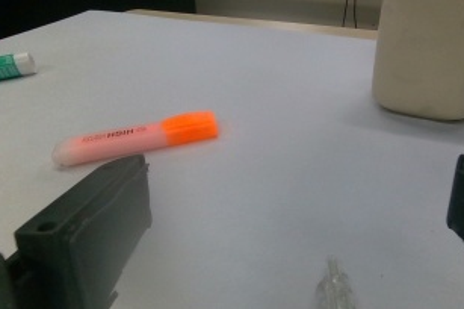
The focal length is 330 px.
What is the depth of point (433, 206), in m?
0.189
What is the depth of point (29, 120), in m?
0.302
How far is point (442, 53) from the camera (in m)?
0.225
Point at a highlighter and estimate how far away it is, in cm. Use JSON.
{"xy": [136, 138], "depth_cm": 24.3}
